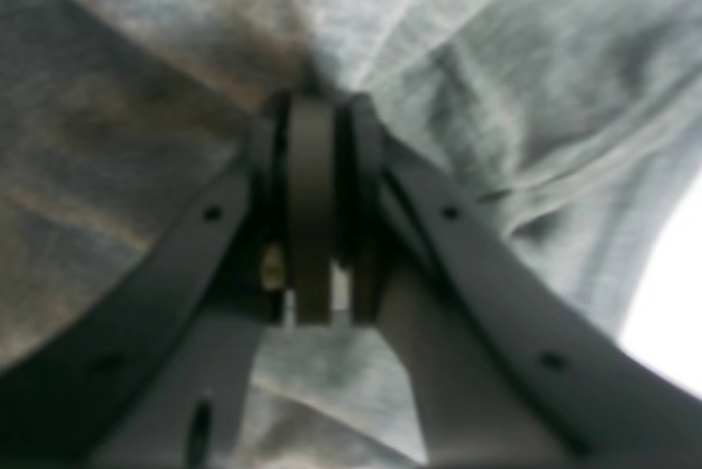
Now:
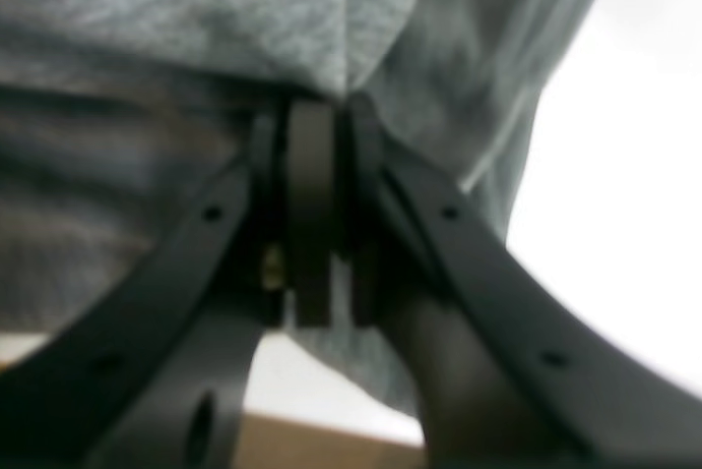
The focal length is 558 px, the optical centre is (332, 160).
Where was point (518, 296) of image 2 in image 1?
on the gripper
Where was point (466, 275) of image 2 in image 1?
on the gripper
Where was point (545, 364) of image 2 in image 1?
on the gripper
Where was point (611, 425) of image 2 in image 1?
on the gripper
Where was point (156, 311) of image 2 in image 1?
on the gripper
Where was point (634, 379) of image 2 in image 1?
on the gripper
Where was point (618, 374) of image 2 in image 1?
on the gripper
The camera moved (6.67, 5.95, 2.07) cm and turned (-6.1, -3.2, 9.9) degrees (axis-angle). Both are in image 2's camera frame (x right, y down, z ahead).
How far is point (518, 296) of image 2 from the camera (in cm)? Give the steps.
Same point in image 1: it moves with the camera, so can't triangulate
Estimated depth: about 6.7 cm
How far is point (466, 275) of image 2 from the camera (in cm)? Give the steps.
Same point in image 1: it moves with the camera, so can't triangulate
Estimated depth: about 7.0 cm
